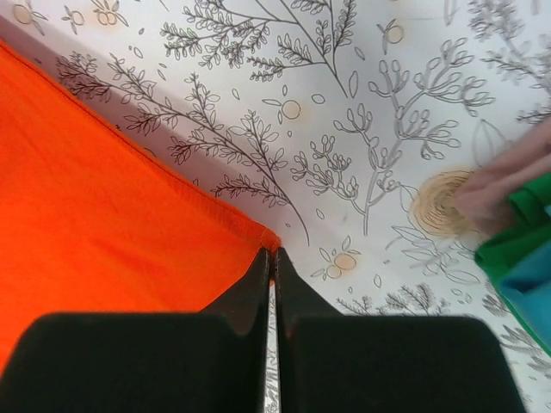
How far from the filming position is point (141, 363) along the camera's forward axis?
31mm

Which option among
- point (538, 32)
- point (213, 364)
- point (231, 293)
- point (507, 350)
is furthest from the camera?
point (507, 350)

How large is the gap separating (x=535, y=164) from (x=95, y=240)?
227 mm

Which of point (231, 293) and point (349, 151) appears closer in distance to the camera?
point (231, 293)

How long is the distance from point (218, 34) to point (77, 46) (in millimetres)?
71

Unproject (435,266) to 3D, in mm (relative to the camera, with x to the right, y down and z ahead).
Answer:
(92, 33, 195)

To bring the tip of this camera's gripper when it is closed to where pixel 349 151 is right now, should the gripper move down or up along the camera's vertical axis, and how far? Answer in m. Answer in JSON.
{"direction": "up", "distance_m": 0.049}

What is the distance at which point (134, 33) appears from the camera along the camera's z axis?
0.16 m

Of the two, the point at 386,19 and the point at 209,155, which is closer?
the point at 386,19

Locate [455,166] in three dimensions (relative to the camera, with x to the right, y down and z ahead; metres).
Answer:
(0.089, -0.022, 0.167)

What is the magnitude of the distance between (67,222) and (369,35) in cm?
18.7

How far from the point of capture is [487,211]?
0.15m

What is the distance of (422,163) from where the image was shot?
0.552 ft

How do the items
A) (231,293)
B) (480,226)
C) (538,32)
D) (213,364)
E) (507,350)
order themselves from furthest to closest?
(507,350), (480,226), (538,32), (231,293), (213,364)

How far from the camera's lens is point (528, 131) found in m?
0.15

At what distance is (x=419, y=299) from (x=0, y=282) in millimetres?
276

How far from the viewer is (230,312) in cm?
7.8

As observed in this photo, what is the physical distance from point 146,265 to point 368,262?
0.13m

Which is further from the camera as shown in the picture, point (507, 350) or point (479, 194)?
point (507, 350)

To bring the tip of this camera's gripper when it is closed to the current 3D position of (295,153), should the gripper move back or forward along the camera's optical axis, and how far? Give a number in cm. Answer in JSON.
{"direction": "forward", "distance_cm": 2.5}

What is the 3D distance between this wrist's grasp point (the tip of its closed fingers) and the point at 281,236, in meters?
0.05

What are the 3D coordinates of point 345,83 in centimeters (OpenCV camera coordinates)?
(3.2, -5.9, 15.5)

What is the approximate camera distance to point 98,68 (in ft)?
0.54

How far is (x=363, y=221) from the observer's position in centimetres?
18.8

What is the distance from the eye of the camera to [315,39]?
148 millimetres

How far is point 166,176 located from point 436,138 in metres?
0.13

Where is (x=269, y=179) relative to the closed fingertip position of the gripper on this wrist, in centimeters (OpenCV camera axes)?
(-0.2, -3.6, 3.4)
